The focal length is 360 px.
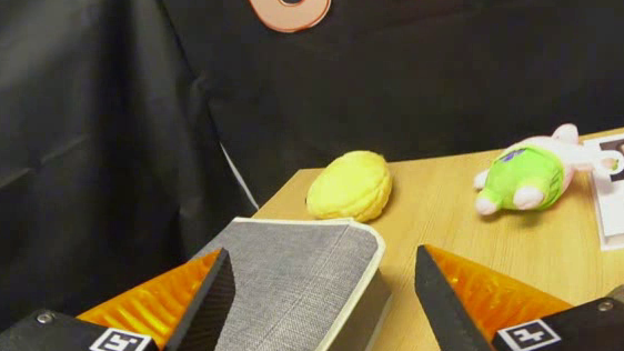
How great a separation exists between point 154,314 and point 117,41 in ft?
3.540

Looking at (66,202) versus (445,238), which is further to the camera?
(66,202)

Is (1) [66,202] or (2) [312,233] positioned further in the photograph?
(1) [66,202]

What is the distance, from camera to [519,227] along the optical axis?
481mm

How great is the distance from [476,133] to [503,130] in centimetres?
6.4

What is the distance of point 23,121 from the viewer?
75.0 cm

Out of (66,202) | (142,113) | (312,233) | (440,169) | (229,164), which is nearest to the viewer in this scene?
(312,233)

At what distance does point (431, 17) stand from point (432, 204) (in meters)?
0.445

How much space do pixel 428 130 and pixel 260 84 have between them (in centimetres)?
50.3

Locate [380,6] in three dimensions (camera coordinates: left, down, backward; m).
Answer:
(-0.152, -0.421, -0.707)

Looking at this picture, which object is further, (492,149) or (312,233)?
(492,149)

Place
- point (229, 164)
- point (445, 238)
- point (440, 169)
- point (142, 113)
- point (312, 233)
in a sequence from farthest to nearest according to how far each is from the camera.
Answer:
1. point (229, 164)
2. point (142, 113)
3. point (440, 169)
4. point (445, 238)
5. point (312, 233)

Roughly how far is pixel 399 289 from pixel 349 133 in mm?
568

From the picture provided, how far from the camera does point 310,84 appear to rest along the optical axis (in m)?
0.933

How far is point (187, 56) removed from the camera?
1076 mm

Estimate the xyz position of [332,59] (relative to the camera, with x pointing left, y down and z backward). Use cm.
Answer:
(-5.1, -32.6, -85.3)

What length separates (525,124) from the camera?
704 millimetres

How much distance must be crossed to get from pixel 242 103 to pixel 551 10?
87.6cm

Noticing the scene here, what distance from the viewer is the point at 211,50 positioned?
1.020 m

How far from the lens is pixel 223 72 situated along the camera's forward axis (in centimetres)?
103.3

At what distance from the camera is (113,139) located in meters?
0.900

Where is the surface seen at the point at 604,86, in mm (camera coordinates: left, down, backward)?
(-614, -173, -560)

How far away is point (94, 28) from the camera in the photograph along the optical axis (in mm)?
845
